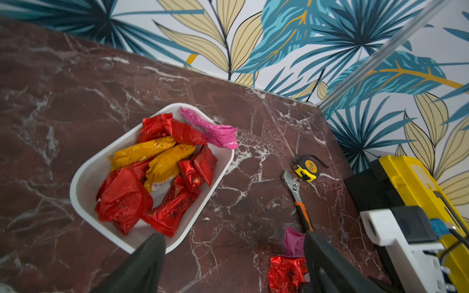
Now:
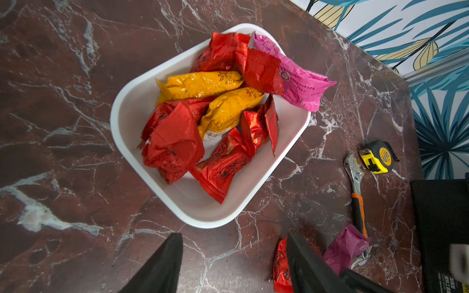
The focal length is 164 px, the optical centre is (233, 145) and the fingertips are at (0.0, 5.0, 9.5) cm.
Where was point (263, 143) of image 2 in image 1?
[203, 181]
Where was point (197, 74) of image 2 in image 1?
[137, 145]
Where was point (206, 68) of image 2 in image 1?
[144, 139]
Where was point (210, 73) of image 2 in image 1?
[148, 142]
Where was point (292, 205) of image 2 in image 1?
[243, 226]
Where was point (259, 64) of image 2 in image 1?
[179, 129]
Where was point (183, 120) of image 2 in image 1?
[127, 178]
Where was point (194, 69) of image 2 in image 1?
[136, 142]
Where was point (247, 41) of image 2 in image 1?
[171, 117]
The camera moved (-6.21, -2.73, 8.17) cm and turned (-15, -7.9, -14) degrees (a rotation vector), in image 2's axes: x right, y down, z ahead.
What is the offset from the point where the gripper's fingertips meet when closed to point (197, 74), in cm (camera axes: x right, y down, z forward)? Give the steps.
Match in image 1: (137, 145)
Lens distortion: small
Without the rotation = (137, 145) rotated by (15, 7.9, 14) degrees = (169, 82)
Disparity in x = 169 − 197 = -28 px
Pixels from centre = 169 − 233 = -64 px
Depth = (focal length × move right − pixels from centre × move ahead) / disparity = (164 × (-6.21) − (-64) × 8.17) / (-28) = (-1018.44 − (-522.88)) / (-28) = -495.56 / (-28) = 17.7 cm
Right of the camera ≈ -4.0 cm
Down from the camera ≈ -7.3 cm
From the fingertips = (right, down, depth) − fingertips = (-4.0, -7.3, 17.7) − (0.0, 5.0, 9.5) = (-4.0, -12.3, 8.2) cm
Between the fingers? no
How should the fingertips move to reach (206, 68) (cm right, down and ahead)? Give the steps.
Match in image 1: (144, 139)
Lens distortion: small
Without the rotation = (144, 139) rotated by (15, 7.9, 14) degrees = (176, 78)
Disparity in x = 176 − 206 = -30 px
Pixels from centre = 176 − 233 = -57 px
Depth = (focal length × move right − pixels from centre × move ahead) / disparity = (164 × (-6.21) − (-57) × 8.17) / (-30) = (-1018.44 − (-465.69)) / (-30) = -552.75 / (-30) = 18.4 cm
Right of the camera ≈ -3.1 cm
Down from the camera ≈ -8.2 cm
From the fingertips = (right, down, depth) − fingertips = (-3.1, -8.2, 18.4) − (0.0, 5.0, 9.5) = (-3.1, -13.2, 8.9) cm
Between the fingers? no
